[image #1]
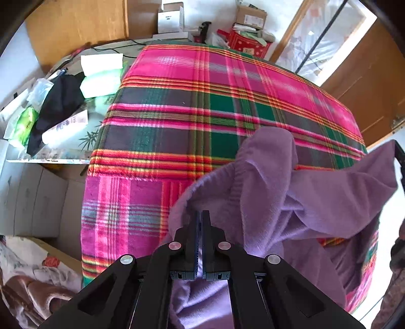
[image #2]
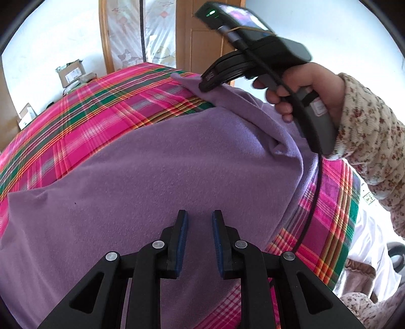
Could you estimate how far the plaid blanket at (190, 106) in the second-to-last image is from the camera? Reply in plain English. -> Relative to the camera, the plaid blanket at (190, 106) in the second-to-last image sits at a depth of 212mm.
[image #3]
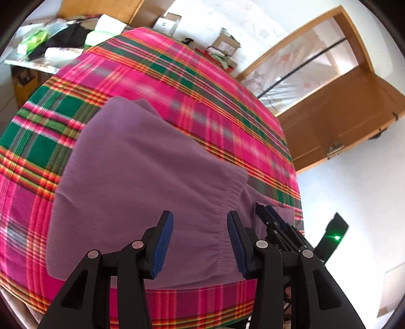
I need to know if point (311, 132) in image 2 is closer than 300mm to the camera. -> Yes
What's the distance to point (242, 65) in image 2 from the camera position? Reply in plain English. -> The estimated depth of point (242, 65) in image 2 from the camera is 112mm.
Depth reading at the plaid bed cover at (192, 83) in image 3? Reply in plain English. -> Relative to the camera, the plaid bed cover at (192, 83) in image 3 sits at a depth of 344mm.
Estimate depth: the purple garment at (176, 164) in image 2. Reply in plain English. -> The z-distance from the camera to the purple garment at (176, 164) in image 2 is 149mm.
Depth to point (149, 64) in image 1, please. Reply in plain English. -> By my estimate, point (149, 64) in image 1 is 230mm from the camera.
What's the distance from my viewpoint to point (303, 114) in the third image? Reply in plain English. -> The camera sees point (303, 114) in the third image at a depth of 1424mm.
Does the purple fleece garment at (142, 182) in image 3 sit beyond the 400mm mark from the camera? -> No
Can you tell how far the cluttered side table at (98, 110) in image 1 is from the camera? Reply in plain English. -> The cluttered side table at (98, 110) in image 1 has a depth from the camera of 324mm.
